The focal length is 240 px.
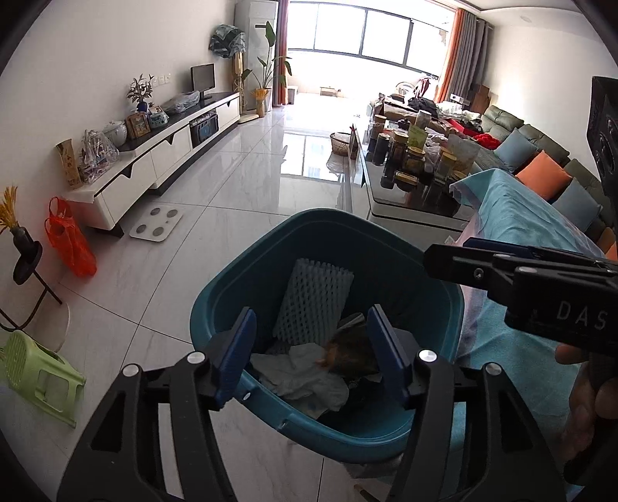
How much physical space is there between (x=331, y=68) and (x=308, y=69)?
44.9 centimetres

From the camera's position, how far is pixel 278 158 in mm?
1842

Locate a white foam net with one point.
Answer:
(313, 301)

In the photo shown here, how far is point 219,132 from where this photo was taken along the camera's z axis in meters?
1.98

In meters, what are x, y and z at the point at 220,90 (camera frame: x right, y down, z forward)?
(-1.102, -1.925, 2.252)

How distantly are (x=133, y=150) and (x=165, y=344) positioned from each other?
106.7 cm

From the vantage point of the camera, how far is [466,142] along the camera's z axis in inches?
33.39

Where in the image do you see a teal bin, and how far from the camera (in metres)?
(321,220), 0.250 metres

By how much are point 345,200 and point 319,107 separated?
267.0 cm

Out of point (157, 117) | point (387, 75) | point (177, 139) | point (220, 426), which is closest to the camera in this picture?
point (220, 426)

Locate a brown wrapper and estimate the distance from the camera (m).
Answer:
[348, 351], 0.232 m

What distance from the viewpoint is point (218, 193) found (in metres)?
1.43

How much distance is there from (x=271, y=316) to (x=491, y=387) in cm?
24.7

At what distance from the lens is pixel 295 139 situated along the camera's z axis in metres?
2.20

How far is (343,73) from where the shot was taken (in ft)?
12.34

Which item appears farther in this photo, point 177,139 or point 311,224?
point 177,139

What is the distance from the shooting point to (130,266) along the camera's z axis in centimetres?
93.8

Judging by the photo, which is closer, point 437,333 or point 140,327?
point 437,333

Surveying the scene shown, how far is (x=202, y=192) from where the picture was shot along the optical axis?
4.650ft

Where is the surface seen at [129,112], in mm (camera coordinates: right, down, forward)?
(-1303, -979, 1101)
